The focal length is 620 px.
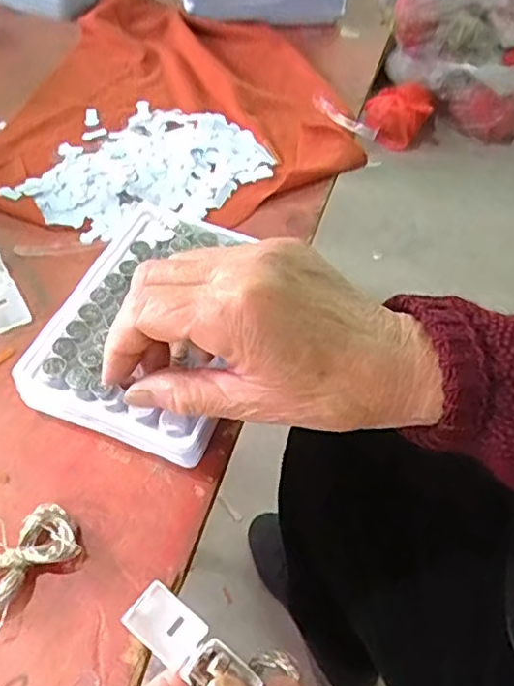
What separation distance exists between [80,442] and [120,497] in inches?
1.39

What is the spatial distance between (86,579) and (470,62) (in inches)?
51.86

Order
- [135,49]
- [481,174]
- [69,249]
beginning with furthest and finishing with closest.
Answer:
[481,174] → [135,49] → [69,249]

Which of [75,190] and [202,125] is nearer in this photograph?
[75,190]

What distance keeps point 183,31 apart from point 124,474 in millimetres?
370

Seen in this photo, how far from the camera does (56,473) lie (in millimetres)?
291

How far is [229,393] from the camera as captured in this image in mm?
259

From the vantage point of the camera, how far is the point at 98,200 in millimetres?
392

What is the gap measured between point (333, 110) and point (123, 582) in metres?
0.351

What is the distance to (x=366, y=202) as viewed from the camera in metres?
1.142

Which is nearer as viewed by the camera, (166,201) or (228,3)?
(166,201)

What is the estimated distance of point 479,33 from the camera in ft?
4.142

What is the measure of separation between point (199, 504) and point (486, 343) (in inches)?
5.73

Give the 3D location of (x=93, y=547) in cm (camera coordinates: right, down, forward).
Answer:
(-7.2, 9.1, 27.0)

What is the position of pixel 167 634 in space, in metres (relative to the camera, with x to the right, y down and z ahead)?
(-0.033, 0.109, 0.227)

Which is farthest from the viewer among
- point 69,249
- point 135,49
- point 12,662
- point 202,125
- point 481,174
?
point 481,174

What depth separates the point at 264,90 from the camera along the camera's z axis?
1.549ft

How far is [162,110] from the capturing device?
1.483ft

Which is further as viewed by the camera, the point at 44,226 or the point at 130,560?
the point at 44,226

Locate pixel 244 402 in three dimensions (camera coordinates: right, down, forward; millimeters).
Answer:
(-5, 25, 258)

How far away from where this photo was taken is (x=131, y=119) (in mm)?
448

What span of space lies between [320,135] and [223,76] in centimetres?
9.1

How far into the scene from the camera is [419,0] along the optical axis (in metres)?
1.176
